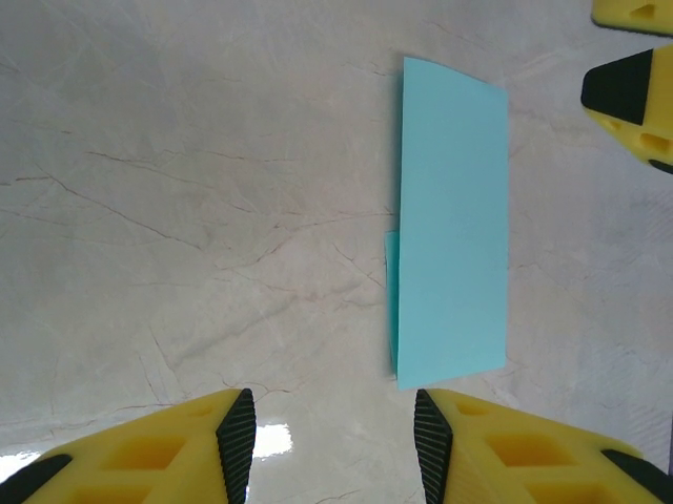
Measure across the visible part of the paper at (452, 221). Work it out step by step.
Physical span ≈ 20.6 cm
Opposite edges: (447, 378), (458, 72)
Span in pixels = √((458 − 447)² + (378 − 72)²) = 306 px
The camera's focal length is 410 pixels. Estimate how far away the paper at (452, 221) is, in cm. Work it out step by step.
Distance = focal length × physical span / span in pixels = 410 × 20.6 / 306 = 27.6 cm
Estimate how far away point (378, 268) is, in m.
0.24
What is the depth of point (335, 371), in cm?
22.3
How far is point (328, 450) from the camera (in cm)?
22.1
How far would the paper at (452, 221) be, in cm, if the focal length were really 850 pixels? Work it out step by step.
Distance = focal length × physical span / span in pixels = 850 × 20.6 / 306 = 57.2 cm
